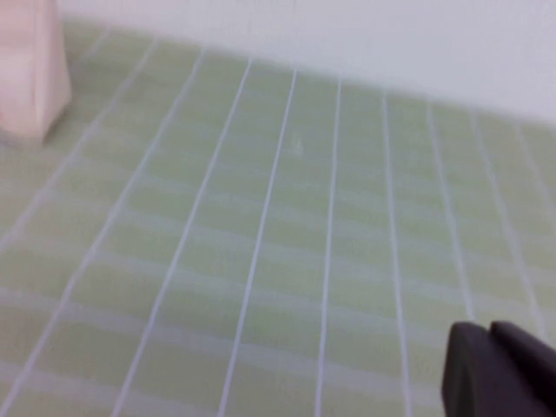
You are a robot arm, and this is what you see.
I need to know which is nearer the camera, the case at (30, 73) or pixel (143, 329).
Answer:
pixel (143, 329)
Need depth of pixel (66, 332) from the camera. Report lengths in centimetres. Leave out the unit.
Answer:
28.6
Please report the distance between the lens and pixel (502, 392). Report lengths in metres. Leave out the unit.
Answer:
0.087
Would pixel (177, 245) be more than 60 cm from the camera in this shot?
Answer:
No
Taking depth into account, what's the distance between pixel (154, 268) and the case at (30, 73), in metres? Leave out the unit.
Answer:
0.163
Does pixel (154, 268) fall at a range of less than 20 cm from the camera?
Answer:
No
